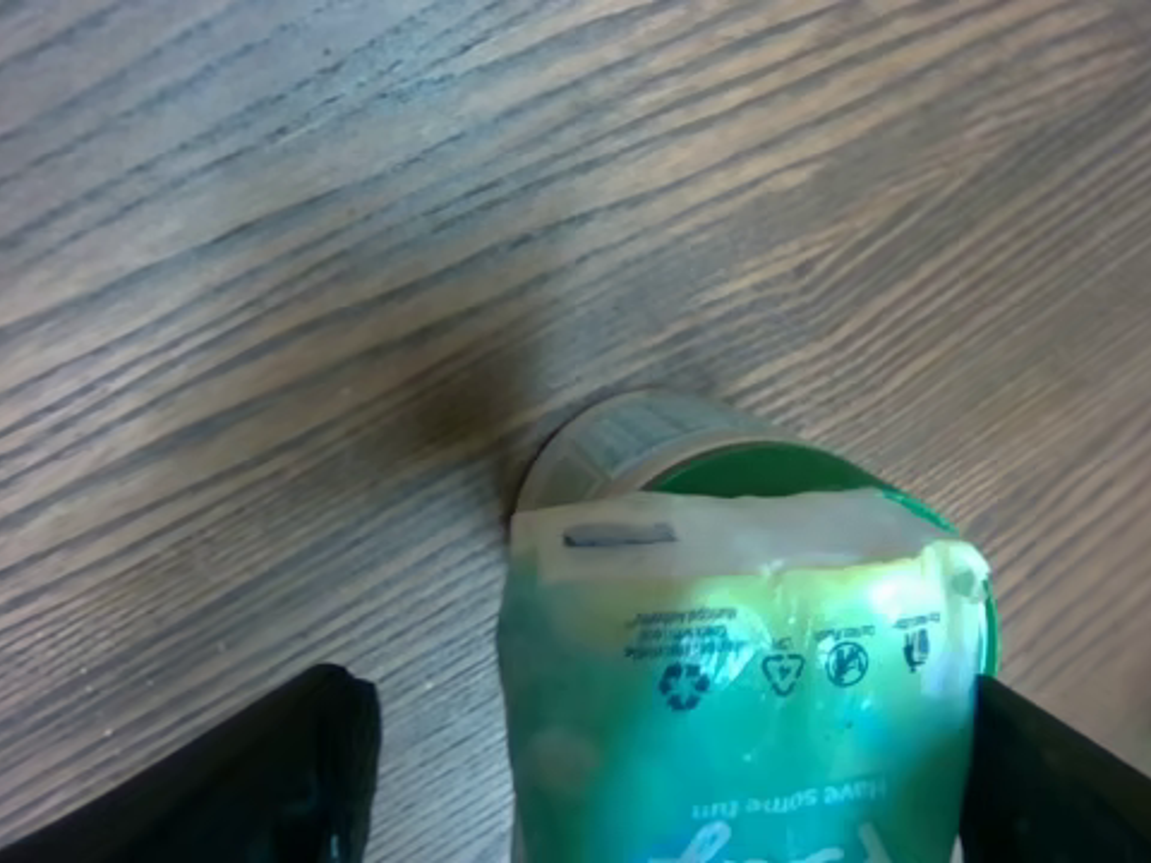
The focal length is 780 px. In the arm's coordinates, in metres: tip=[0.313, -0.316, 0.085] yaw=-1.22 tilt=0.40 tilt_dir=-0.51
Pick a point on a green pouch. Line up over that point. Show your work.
Green pouch: pixel (751, 696)
Spot straight below the gripper: (646, 708)
Error right in the image ≈ 0.004 m
Error up in the image ≈ 0.013 m
Image right, in the arm's axes = (cos(yaw), sin(yaw)) = (cos(-1.22), sin(-1.22)) = (0.344, -0.939)
Image up, in the arm's axes = (-sin(yaw), cos(yaw)) = (0.939, 0.344)
Move = error right × image right + error up × image up = 0.004 × (0.344, -0.939) + 0.013 × (0.939, 0.344) = (0.014, 0.001) m
Goal = tip + move = (0.313, -0.316) + (0.014, 0.001) = (0.327, -0.315) m
Length of the move = √(0.014² + 0.001²) = 0.014 m
Already lined up (within 0.02 m)? 0.014 < 0.02, so yes
